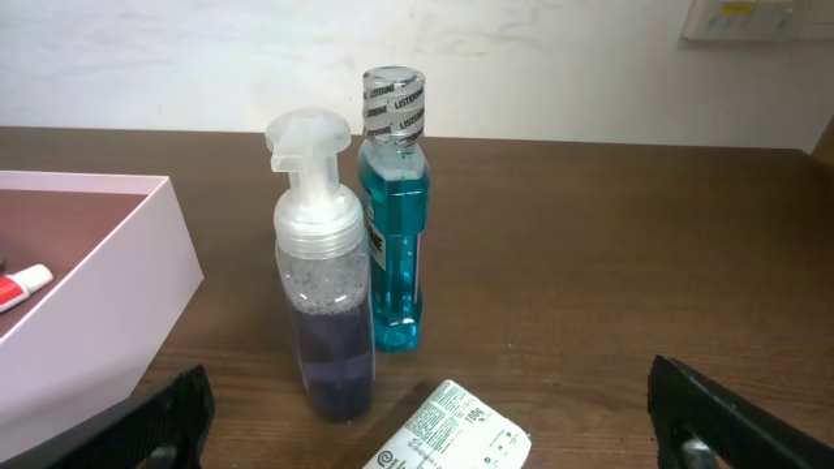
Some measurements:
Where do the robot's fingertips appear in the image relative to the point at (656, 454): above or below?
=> Above
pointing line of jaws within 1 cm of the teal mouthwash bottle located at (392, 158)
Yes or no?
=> No
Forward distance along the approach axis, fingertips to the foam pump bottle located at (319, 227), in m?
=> ~0.095 m
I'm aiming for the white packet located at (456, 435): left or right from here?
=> Right
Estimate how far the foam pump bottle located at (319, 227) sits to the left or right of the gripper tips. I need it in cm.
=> 4.1 cm to the left
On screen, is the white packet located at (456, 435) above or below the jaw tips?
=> Below
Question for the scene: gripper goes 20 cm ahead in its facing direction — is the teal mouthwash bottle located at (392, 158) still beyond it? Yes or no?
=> No
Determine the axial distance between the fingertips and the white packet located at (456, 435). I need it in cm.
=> ~7.6 cm
